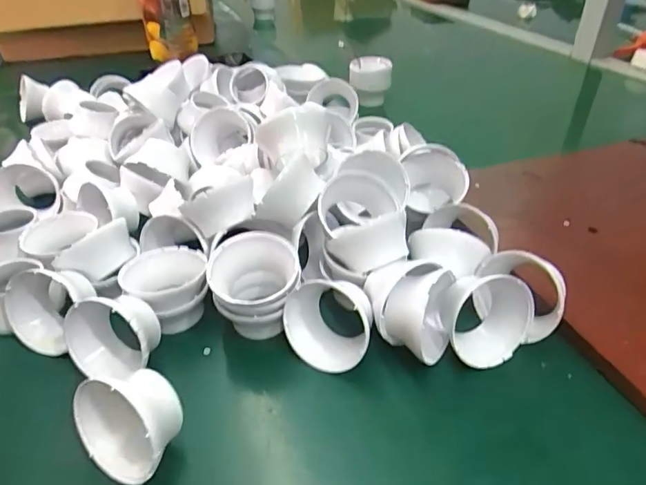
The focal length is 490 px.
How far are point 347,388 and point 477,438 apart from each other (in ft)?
0.236

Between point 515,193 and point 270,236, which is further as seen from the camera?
point 515,193

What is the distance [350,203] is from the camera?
34.5 centimetres

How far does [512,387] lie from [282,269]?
0.503 feet

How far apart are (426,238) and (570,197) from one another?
0.526ft

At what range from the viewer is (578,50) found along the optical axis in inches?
32.57

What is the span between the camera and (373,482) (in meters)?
0.233

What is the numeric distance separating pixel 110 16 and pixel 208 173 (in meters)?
0.478

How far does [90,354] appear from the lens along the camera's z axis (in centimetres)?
28.5

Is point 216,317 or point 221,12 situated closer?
point 216,317

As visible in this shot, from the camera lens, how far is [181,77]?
0.505 metres

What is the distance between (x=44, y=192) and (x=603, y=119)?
2.827 feet

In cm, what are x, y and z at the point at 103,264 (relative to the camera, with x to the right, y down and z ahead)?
(-14.2, 1.5, 31.8)

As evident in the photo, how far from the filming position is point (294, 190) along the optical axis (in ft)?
0.982

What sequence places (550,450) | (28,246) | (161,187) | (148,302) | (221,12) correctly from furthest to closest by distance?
(221,12) → (161,187) → (28,246) → (148,302) → (550,450)

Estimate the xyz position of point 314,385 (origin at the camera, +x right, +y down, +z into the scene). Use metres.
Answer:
(-0.005, 0.082, 0.282)

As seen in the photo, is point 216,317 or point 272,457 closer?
point 272,457

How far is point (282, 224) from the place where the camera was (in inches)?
12.44

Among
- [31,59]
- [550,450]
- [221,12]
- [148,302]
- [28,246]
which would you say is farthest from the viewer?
[221,12]

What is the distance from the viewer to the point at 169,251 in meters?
0.334

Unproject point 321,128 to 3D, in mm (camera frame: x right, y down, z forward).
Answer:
(-1, -73, 318)

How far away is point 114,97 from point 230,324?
35.1cm

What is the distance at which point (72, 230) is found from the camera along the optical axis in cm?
37.2
